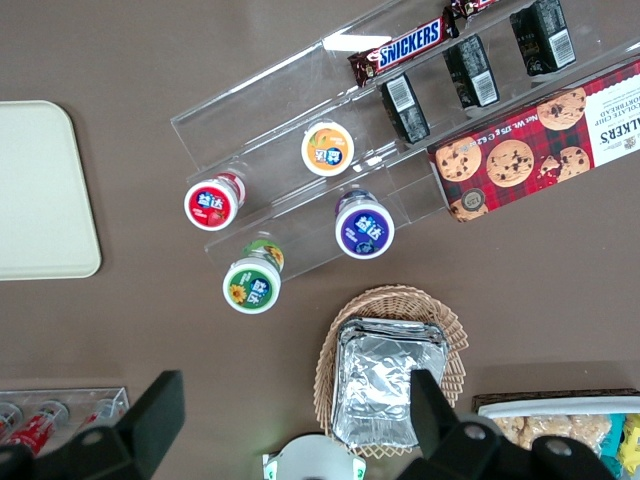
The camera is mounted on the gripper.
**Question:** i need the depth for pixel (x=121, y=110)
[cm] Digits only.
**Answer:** 54.6

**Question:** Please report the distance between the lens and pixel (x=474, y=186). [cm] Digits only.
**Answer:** 42.3

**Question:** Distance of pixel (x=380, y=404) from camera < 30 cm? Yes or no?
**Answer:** no

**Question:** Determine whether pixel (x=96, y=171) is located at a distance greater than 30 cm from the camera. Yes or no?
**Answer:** yes

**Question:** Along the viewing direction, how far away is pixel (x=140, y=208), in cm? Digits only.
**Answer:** 58.5

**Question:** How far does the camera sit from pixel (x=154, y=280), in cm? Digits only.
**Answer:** 61.6

